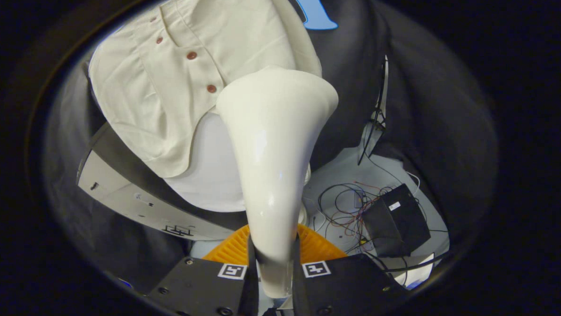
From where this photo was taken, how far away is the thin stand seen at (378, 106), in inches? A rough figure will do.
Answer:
33 inches
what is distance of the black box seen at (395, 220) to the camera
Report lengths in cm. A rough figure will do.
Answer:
48 centimetres
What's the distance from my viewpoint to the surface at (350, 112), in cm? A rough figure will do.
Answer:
80 centimetres
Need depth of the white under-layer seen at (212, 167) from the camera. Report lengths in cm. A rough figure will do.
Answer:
28 centimetres
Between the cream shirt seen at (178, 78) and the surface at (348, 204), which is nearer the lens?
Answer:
the cream shirt seen at (178, 78)
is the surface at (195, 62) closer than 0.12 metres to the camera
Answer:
no
